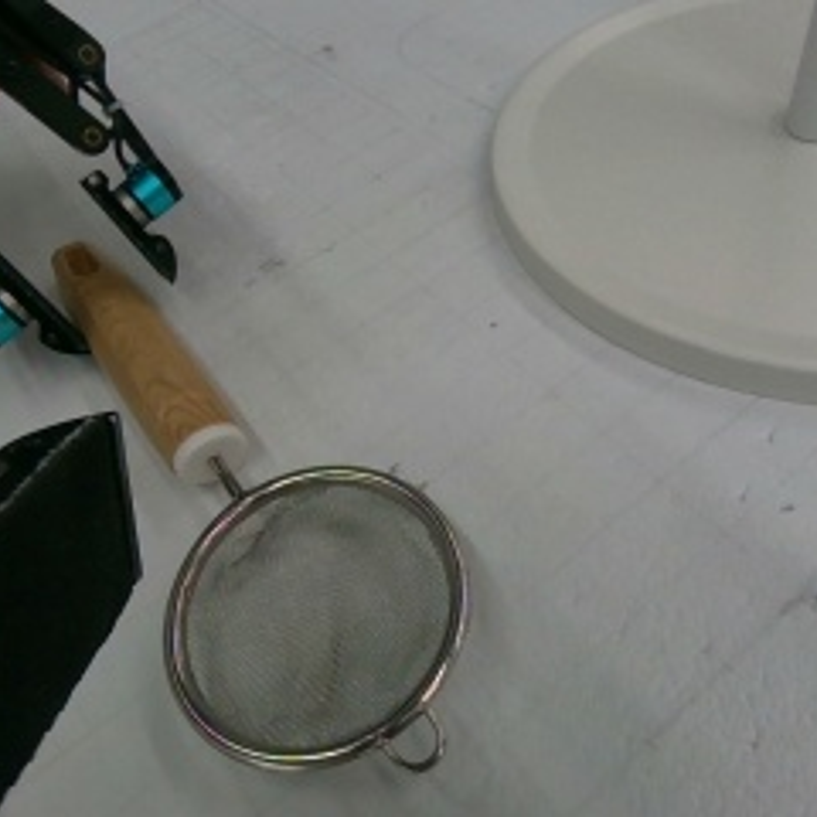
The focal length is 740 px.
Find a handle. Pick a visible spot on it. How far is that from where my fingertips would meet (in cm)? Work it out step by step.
Where the fingertips would meet: pixel (462, 451), depth ≈ 11.2 cm
Handle: pixel (151, 365), depth ≈ 21.0 cm
Ahead = object depth − fingertip depth = 21.0 − 11.2 = 9.8 cm
Right of the fingertips ≈ -8.0 cm
Down from the fingertips ≈ -1.8 cm
Total distance = √(ahead² + right² + down²) = √(9.8² + (-8.0)² + (-1.8)²) = 12.8 cm
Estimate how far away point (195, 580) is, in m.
0.178
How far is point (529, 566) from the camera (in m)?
0.174
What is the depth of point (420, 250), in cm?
24.8
